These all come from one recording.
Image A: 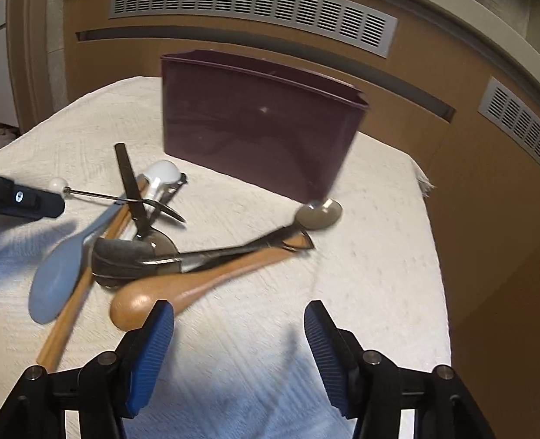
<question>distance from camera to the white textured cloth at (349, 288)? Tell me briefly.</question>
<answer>About 18.8 cm.</answer>
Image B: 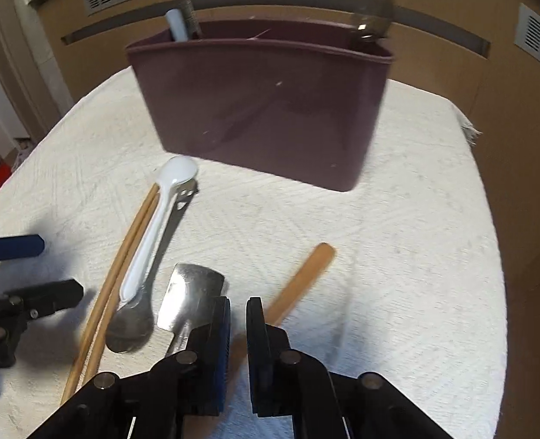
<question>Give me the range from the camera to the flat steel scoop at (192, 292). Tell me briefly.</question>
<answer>Roughly 14.4 cm from the viewpoint.</answer>
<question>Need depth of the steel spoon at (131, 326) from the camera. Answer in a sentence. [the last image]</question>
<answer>The depth is 12.9 cm.</answer>
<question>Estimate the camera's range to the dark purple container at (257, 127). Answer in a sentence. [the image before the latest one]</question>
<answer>It's 21.5 cm away.</answer>
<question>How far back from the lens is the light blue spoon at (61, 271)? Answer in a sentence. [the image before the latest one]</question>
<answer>Its depth is about 12.3 cm.</answer>
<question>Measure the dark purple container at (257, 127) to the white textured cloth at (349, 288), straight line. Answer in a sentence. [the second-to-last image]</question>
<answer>That's roughly 14.6 cm.</answer>
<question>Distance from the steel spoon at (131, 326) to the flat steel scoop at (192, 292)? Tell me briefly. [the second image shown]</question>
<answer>Roughly 4.2 cm in a straight line.</answer>
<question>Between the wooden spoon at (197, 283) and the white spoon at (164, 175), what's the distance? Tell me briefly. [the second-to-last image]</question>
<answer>Around 11.7 cm, point to point.</answer>
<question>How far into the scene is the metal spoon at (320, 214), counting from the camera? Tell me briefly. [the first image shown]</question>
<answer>Close to 22.4 cm.</answer>
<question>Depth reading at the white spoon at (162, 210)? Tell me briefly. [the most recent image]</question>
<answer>18.4 cm, roughly.</answer>
